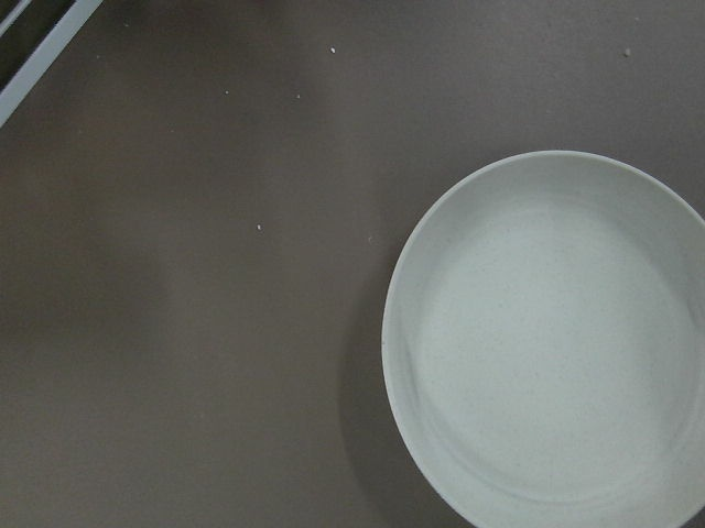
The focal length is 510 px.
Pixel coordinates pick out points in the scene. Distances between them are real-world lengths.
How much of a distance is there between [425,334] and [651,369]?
0.128 meters

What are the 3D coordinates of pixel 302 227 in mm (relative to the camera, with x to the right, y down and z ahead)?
(-27, -21, 273)

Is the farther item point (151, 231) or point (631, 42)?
point (631, 42)

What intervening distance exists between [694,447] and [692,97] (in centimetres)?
20.5

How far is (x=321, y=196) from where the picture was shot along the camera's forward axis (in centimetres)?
27.7

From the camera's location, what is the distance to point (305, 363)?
26.3 centimetres

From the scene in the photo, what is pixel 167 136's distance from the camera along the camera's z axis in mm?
272

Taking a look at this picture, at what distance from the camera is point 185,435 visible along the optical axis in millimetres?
252

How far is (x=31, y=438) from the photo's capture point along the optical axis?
244mm

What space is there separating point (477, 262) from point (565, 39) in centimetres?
14.9

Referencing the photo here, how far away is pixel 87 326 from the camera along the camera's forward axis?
10.00 inches

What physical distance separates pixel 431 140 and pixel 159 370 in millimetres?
190

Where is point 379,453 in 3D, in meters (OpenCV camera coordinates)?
(0.013, 0.095, 0.261)

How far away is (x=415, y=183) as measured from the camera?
0.933 feet

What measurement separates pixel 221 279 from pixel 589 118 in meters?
0.230

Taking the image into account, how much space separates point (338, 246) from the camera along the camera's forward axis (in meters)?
0.274

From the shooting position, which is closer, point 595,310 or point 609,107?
point 595,310

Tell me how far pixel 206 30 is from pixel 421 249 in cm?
17.0

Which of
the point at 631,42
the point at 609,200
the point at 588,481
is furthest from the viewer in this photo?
the point at 631,42

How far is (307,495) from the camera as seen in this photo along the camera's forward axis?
254 millimetres

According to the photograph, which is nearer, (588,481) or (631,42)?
(588,481)

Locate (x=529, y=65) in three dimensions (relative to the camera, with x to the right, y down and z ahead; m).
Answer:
(0.104, -0.119, 0.302)

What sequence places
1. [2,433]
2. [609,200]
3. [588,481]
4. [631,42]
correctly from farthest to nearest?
[631,42] > [609,200] > [588,481] > [2,433]
